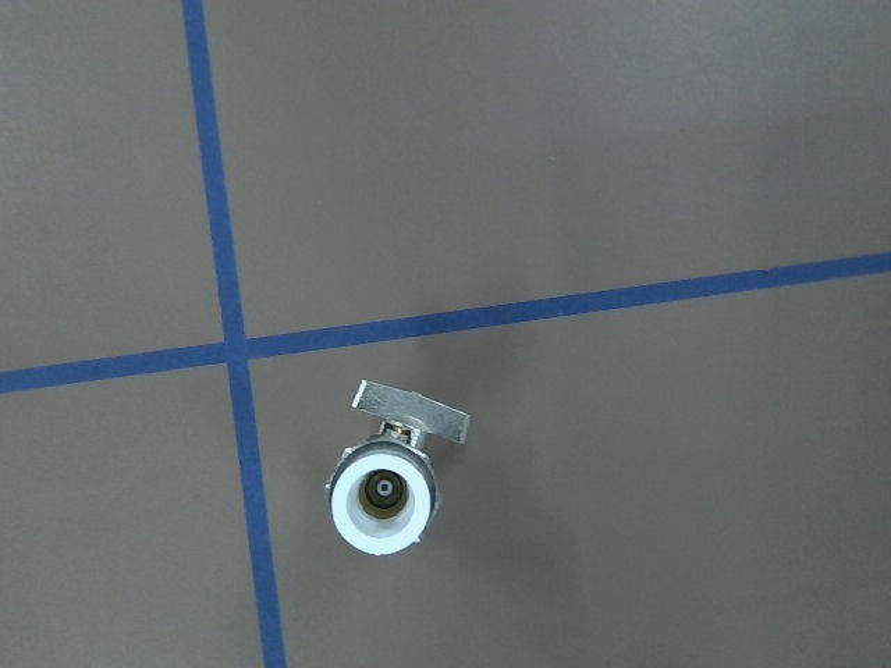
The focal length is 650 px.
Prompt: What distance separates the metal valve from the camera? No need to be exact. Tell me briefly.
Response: Around 0.24m.

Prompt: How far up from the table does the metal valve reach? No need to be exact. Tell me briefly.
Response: Its top is 0.09m up.

